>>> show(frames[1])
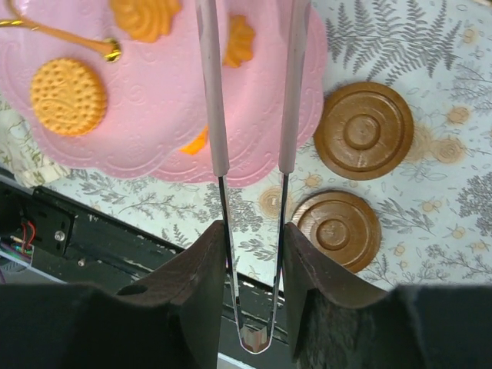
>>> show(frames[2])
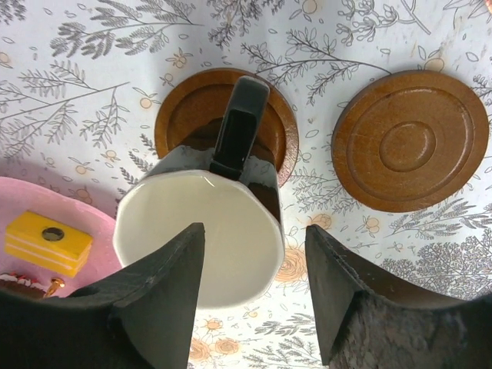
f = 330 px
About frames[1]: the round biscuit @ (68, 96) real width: 49 mm
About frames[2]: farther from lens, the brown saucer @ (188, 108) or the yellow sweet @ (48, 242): The yellow sweet
